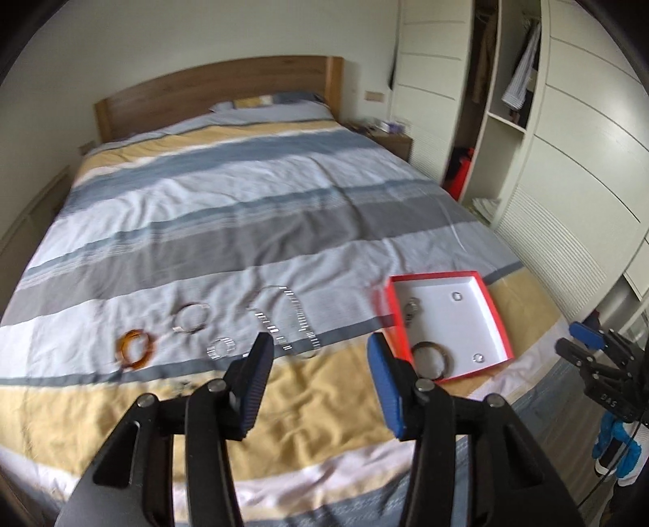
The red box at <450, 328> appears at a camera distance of 41 cm.
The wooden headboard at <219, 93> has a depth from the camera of 125 cm.
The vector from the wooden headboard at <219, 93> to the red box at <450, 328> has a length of 181 cm.
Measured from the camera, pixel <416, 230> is 58 cm away.
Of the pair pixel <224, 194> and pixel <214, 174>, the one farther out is pixel <214, 174>.
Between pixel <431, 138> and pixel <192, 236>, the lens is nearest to pixel <192, 236>.
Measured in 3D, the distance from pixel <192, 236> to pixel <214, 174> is 37 cm.
